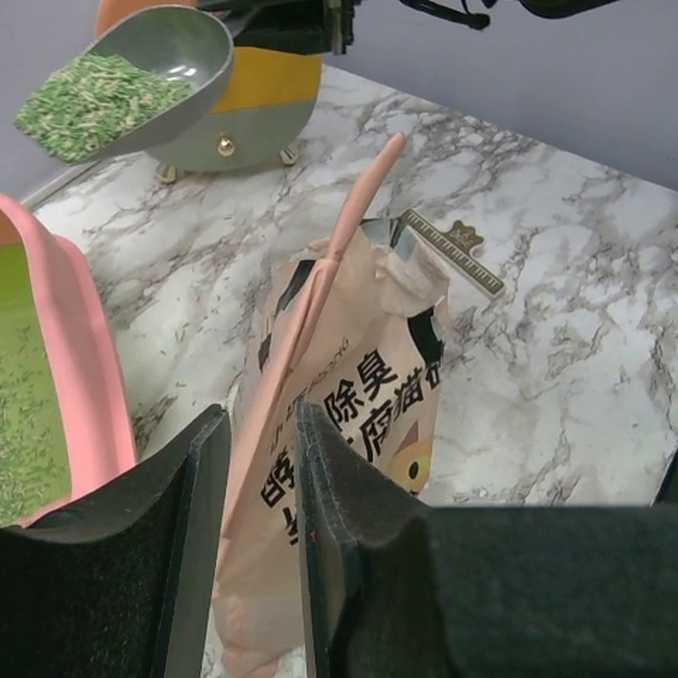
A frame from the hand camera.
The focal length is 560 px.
1. State the lateral offset of the scoop with respect to the gripper tips. Give it in mm. Leave out the unit. Count right as positive.
-63
2. tcp to the scoop along the approach axis, how far
Give it in mm. Leave out the unit.
295
